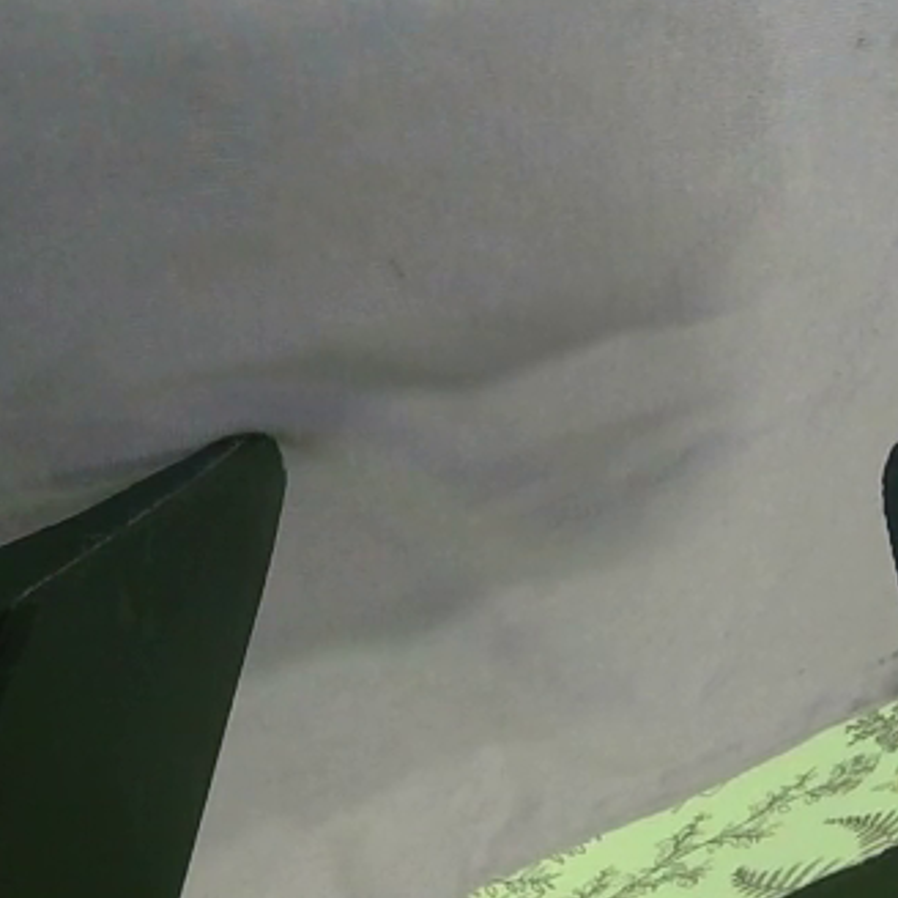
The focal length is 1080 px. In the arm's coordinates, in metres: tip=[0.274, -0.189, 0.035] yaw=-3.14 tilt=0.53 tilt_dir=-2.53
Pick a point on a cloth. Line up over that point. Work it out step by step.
Cloth: pixel (595, 99)
Going straight down, the gripper lands at: (527, 391)
Error right in the picture ≈ 0.010 m
Error up in the picture ≈ 0.046 m
Picture right, in the arm's axes = (cos(yaw), sin(yaw)) = (cos(-3.14), sin(-3.14)) = (-1.000, -0.002)
Picture up, in the arm's axes = (-sin(yaw), cos(yaw)) = (0.002, -1.000)
Move = error right × picture right + error up × picture up = 0.010 × (-1.000, -0.002) + 0.046 × (0.002, -1.000) = (-0.010, -0.046) m
New position = tip + move = (0.274, -0.189) + (-0.010, -0.046) = (0.264, -0.235) m
Length of the move = √((-0.010)² + (-0.046)²) = 0.047 m
Lined up already (within 0.02 m)? 0.047 ≥ 0.02, so no
